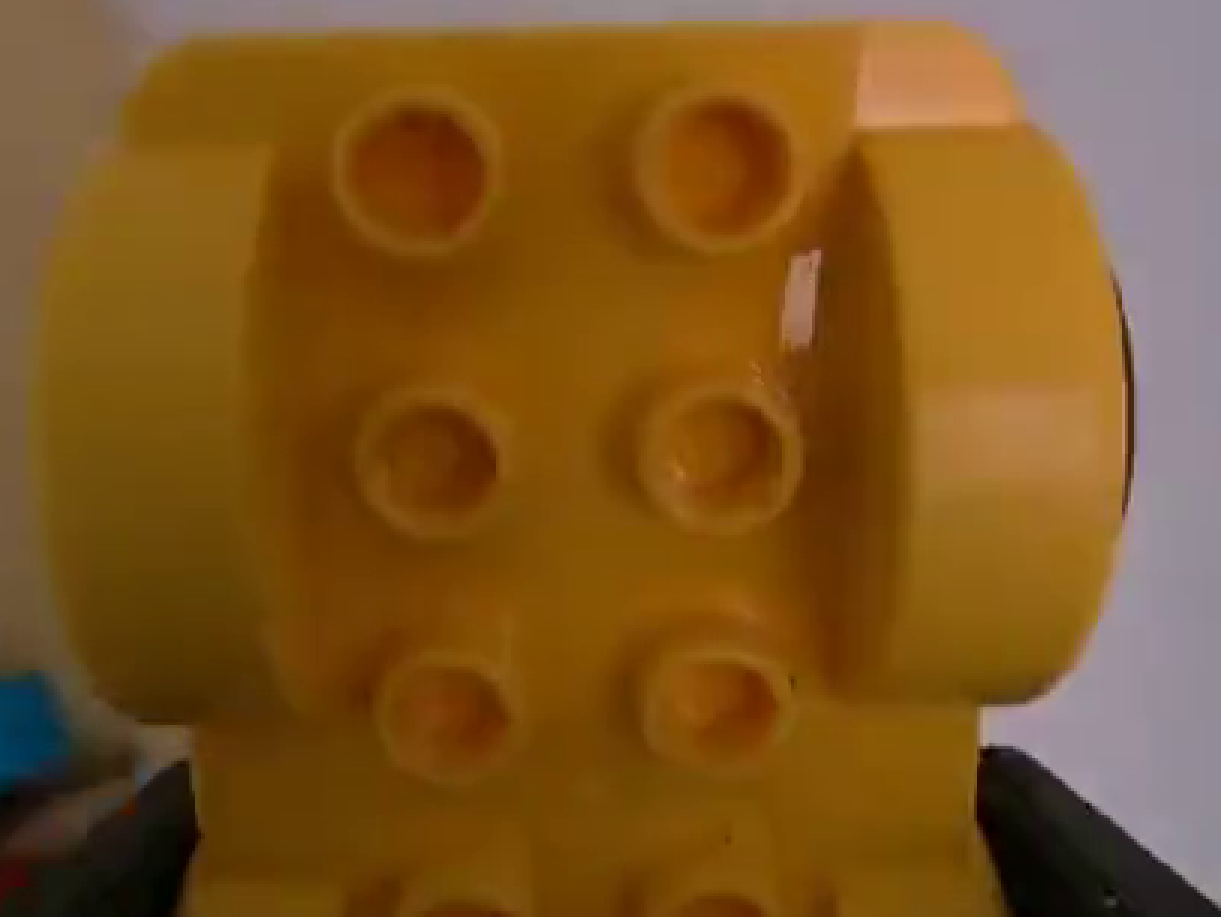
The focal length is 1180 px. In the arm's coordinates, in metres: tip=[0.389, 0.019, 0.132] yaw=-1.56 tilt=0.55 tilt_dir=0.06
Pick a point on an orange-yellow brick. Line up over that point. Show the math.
Orange-yellow brick: pixel (578, 599)
Spot straight below the gripper: (600, 819)
Error right in the image ≈ 0.000 m
Error up in the image ≈ 0.019 m
Image right, in the arm's axes = (cos(yaw), sin(yaw)) = (cos(-1.56), sin(-1.56)) = (0.011, -1.000)
Image up, in the arm's axes = (-sin(yaw), cos(yaw)) = (1.000, 0.011)
Move = error right × image right + error up × image up = 0.000 × (0.011, -1.000) + 0.019 × (1.000, 0.011) = (0.019, 0.000) m
Goal = tip + move = (0.389, 0.019) + (0.019, 0.000) = (0.408, 0.019) m
Distance to move = √(0.019² + 0.000²) = 0.019 m
Lined up before the move (within 0.02 m)? 0.019 < 0.02, so yes
